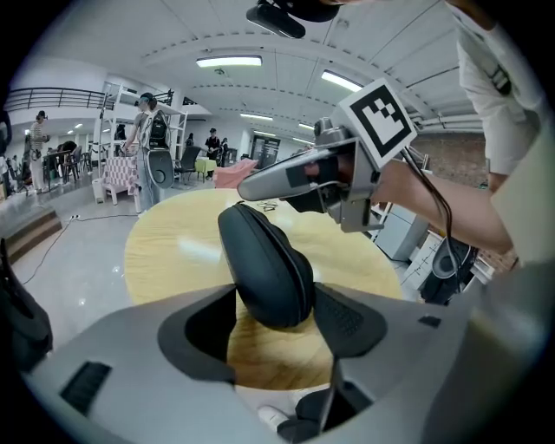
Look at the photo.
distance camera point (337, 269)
21.5 cm.
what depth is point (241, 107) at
386.1 cm.
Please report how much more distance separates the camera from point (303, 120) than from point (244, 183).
405.3 cm.
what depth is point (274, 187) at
13.7 cm.
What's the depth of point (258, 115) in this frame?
384.5 cm.
